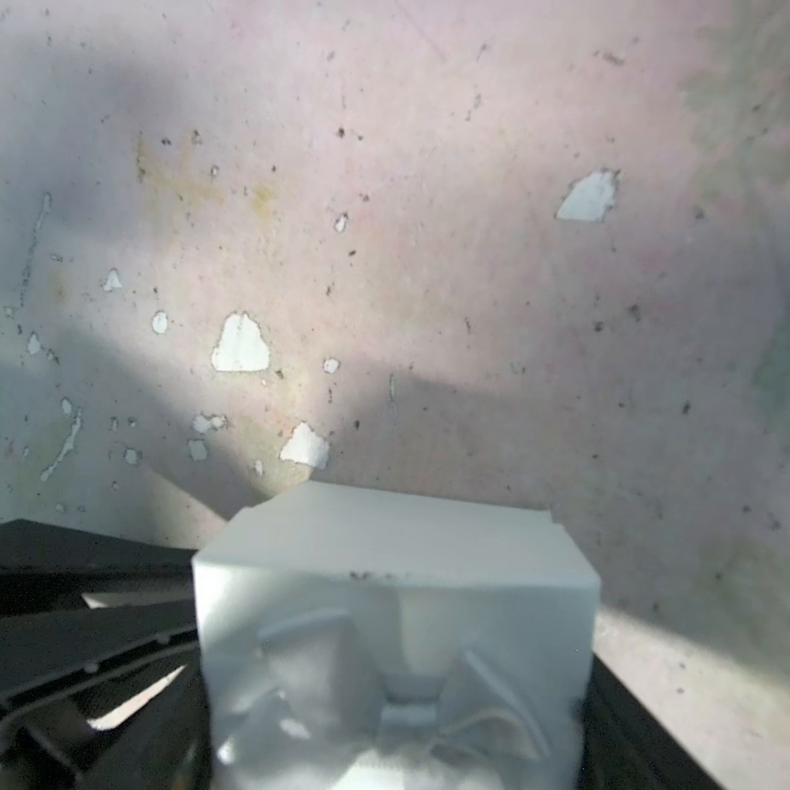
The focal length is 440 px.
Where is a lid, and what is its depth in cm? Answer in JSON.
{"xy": [397, 650], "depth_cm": 7.4}
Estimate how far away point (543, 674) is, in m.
0.07
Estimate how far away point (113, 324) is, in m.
0.16
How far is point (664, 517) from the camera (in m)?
0.10
